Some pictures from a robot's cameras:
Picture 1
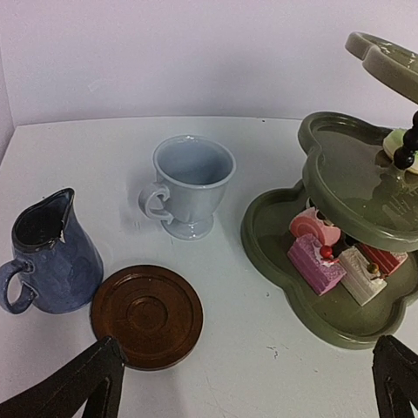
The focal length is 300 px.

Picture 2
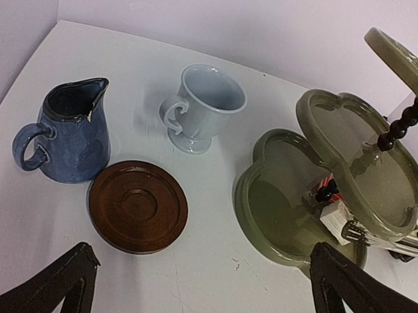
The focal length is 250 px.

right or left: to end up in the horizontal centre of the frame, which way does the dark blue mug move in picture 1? right
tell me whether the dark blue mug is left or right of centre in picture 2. left
